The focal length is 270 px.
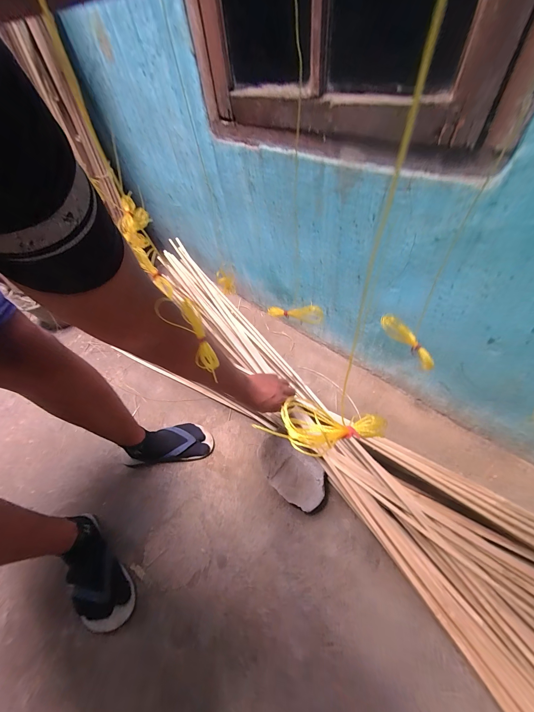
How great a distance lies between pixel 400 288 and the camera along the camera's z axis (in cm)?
65.0

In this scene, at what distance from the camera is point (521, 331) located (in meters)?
0.521

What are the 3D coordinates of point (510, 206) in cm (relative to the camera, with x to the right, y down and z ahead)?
(37.9, -23.4, 42.1)

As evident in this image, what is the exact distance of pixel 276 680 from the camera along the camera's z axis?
54.2cm

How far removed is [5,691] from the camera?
0.559 meters

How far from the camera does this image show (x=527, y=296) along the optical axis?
47.7 centimetres

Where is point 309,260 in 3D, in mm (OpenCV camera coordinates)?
(128, -283, 802)

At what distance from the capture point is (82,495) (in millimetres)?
793

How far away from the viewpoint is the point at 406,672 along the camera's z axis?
52.1cm

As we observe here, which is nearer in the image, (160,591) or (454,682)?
(454,682)

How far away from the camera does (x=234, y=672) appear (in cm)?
55.4

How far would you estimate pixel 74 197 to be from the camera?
191 millimetres

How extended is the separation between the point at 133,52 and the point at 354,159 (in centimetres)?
67.0

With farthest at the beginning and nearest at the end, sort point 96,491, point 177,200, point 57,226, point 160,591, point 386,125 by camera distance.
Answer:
point 177,200
point 96,491
point 160,591
point 386,125
point 57,226

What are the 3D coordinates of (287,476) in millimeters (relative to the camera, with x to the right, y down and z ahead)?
(52, 306, 683)

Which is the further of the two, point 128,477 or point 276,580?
point 128,477

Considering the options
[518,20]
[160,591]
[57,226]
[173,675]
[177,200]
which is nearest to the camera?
[57,226]

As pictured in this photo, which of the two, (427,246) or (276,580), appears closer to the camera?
(427,246)

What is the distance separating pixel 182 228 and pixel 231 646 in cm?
132.7

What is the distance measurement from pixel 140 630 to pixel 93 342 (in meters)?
0.987

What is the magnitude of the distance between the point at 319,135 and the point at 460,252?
1.207 feet

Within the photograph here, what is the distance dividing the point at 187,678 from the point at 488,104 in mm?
1176

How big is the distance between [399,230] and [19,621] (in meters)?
1.231
